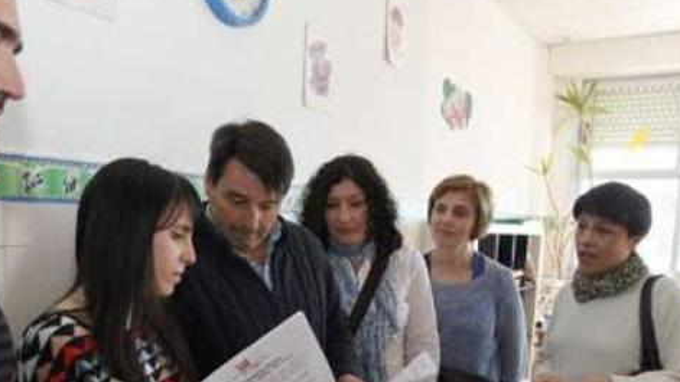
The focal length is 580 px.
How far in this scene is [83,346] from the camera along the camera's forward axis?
32.9 inches

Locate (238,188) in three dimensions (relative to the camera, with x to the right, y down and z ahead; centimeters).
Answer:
(-21, 0, 118)

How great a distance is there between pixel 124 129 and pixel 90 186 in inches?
15.3

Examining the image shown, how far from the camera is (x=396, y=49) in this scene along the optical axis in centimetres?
260

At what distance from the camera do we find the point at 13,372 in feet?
2.43

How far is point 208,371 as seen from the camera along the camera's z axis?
1107mm

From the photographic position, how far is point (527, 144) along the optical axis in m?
5.26

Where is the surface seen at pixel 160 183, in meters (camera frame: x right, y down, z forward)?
(-0.31, -0.01, 0.96)

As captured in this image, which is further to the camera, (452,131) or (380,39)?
(452,131)

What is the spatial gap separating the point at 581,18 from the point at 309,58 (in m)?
3.45

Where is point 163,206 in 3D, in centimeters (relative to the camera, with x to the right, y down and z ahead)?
(-30, 3, 95)

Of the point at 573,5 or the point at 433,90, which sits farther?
the point at 573,5

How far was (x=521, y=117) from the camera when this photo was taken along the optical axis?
5069 millimetres

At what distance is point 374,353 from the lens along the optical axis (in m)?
1.57

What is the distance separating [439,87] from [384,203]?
1.98 metres

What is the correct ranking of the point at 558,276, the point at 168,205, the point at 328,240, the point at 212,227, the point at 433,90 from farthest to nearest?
the point at 558,276
the point at 433,90
the point at 328,240
the point at 212,227
the point at 168,205

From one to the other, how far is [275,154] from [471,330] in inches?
41.6

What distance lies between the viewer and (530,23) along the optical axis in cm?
486

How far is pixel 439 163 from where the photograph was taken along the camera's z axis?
3.47 metres

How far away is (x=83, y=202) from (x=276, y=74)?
100 cm

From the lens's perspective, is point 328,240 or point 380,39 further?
point 380,39

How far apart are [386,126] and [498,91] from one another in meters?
2.22

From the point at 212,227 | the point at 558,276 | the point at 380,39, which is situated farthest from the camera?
the point at 558,276
